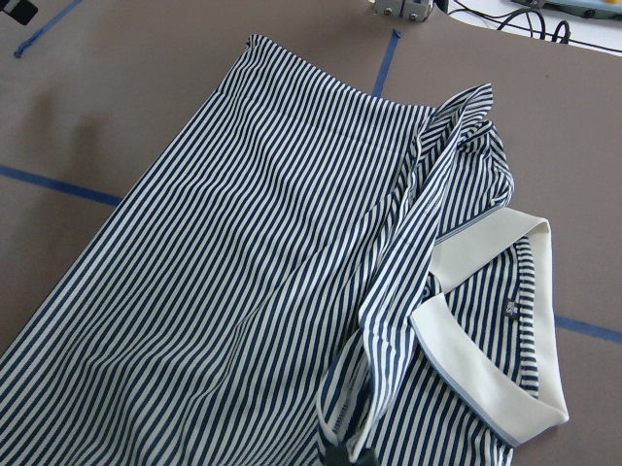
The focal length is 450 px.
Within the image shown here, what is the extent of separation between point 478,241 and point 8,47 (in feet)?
1.78

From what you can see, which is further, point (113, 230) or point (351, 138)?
point (351, 138)

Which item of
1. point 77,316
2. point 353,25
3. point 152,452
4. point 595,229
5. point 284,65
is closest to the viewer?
point 152,452

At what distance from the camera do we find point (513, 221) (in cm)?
37.8

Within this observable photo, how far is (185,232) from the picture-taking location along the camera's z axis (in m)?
0.37

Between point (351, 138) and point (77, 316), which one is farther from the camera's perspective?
point (351, 138)

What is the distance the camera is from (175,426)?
0.927 ft

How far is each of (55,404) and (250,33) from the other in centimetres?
44.7

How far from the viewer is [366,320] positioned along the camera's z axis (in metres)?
0.31

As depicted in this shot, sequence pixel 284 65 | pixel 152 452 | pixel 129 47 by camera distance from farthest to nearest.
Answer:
pixel 129 47 → pixel 284 65 → pixel 152 452

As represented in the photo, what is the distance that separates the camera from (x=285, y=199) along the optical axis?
399 millimetres

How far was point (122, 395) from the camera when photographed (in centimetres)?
28.8

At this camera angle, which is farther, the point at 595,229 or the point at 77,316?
the point at 595,229

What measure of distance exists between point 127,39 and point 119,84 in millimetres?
84

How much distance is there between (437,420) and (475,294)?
0.10m

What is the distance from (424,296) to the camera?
0.34 metres

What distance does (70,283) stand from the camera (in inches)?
13.15

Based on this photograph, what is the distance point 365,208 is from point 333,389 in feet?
0.56

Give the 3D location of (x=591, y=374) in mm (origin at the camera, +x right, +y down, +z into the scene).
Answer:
(203, 104, 325)

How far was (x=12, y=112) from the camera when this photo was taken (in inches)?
17.51

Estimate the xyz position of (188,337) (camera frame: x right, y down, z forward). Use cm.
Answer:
(-8.8, 7.5, 31.9)

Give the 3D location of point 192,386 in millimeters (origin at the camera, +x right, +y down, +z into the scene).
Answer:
(-79, 103, 296)

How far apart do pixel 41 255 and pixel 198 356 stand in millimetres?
158
